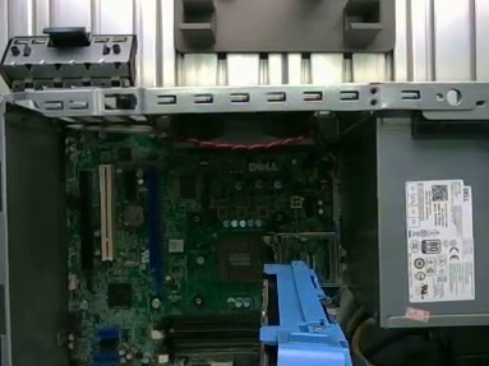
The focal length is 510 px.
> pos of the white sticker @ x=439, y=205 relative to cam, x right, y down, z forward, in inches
4.3, 0.6, 12.7
